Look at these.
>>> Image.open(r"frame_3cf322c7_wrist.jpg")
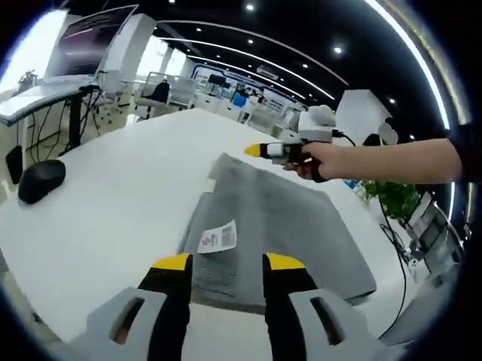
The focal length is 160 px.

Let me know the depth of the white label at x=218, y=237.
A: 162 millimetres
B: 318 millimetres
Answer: A: 162 millimetres
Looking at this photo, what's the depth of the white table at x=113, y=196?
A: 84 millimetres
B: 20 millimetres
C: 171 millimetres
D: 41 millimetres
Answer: C: 171 millimetres
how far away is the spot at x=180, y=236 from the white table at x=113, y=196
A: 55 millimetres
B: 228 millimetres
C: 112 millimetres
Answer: C: 112 millimetres
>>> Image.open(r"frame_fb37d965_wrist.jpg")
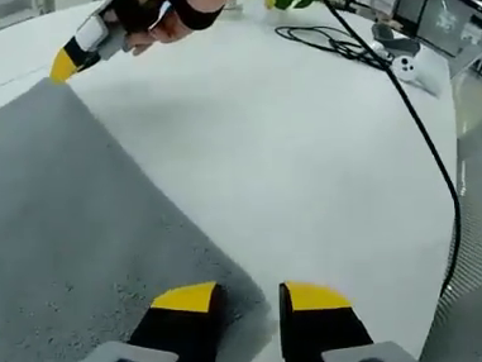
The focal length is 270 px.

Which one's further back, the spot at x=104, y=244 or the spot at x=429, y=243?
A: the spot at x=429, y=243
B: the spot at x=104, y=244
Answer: A: the spot at x=429, y=243
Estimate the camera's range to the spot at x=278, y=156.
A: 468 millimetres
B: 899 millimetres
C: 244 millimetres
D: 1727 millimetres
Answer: C: 244 millimetres
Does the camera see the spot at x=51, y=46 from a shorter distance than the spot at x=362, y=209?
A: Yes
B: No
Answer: B: No
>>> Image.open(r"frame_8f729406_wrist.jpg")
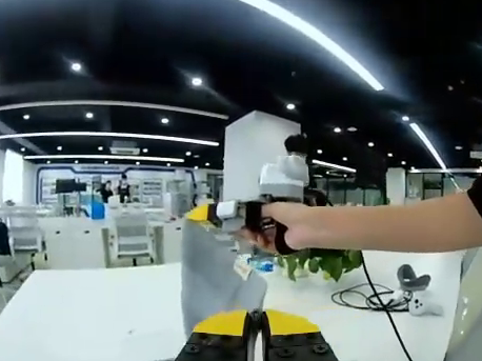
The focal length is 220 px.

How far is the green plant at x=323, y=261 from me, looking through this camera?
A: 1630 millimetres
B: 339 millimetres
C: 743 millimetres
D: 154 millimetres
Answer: C: 743 millimetres
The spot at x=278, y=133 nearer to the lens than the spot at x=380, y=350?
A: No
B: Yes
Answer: A: No
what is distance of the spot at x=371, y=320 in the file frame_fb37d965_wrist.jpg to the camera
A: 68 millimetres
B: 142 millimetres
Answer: B: 142 millimetres
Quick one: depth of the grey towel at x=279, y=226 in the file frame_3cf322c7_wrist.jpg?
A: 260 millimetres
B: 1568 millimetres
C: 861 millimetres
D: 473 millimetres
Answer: A: 260 millimetres
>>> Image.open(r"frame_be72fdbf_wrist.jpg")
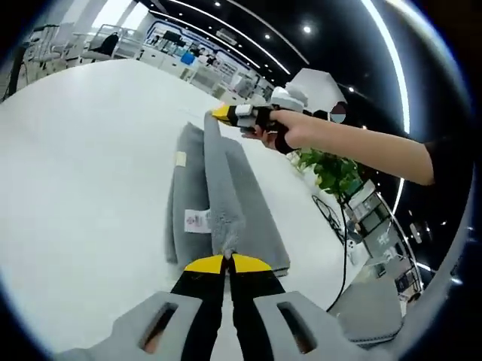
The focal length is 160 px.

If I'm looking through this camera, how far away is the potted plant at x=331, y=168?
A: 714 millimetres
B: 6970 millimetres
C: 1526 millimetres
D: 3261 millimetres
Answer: A: 714 millimetres
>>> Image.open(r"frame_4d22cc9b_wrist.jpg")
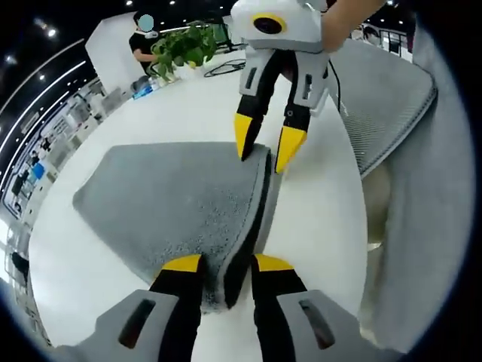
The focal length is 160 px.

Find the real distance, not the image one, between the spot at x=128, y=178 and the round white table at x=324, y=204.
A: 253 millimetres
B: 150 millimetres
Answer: A: 253 millimetres
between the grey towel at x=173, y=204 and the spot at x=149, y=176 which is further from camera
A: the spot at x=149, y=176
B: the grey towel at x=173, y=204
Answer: A: the spot at x=149, y=176
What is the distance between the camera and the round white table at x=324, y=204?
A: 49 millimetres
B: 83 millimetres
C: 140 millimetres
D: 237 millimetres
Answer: C: 140 millimetres
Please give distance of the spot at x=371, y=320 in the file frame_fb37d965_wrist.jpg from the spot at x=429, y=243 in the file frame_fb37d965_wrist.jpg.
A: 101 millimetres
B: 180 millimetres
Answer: A: 101 millimetres
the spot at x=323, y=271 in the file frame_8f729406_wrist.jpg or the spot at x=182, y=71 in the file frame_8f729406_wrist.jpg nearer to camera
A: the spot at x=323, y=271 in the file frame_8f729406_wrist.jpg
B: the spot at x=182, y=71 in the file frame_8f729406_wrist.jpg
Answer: A: the spot at x=323, y=271 in the file frame_8f729406_wrist.jpg
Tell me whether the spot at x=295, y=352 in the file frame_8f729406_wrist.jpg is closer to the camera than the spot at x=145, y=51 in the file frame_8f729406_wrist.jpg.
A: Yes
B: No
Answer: A: Yes
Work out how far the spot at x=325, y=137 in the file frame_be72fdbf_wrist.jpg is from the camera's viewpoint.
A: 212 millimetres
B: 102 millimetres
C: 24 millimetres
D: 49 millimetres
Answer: A: 212 millimetres
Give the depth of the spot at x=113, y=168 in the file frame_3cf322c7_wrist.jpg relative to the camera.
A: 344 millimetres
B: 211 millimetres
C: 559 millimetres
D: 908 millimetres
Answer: B: 211 millimetres
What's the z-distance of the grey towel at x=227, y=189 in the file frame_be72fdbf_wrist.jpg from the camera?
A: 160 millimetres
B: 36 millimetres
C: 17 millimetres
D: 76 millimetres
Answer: A: 160 millimetres
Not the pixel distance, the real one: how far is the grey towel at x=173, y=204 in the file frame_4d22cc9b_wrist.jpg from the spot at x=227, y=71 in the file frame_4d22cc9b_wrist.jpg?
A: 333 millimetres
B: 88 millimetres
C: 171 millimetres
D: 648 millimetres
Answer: D: 648 millimetres
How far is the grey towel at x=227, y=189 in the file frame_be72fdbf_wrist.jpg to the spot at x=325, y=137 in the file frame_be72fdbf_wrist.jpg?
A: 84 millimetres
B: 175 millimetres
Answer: B: 175 millimetres
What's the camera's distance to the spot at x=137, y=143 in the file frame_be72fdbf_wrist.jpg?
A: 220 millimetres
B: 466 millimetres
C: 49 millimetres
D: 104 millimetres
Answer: A: 220 millimetres
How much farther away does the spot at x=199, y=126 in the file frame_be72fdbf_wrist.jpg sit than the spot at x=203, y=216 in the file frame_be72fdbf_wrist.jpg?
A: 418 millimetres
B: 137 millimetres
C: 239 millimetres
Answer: C: 239 millimetres
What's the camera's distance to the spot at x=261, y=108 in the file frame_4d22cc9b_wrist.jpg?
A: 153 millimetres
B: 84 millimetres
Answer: A: 153 millimetres
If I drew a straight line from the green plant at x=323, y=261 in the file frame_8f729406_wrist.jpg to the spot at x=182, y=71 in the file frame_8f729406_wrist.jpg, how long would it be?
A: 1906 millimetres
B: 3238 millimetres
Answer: B: 3238 millimetres
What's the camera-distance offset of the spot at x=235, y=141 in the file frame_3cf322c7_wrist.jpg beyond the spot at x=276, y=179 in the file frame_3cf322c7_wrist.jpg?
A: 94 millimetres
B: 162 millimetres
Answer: B: 162 millimetres
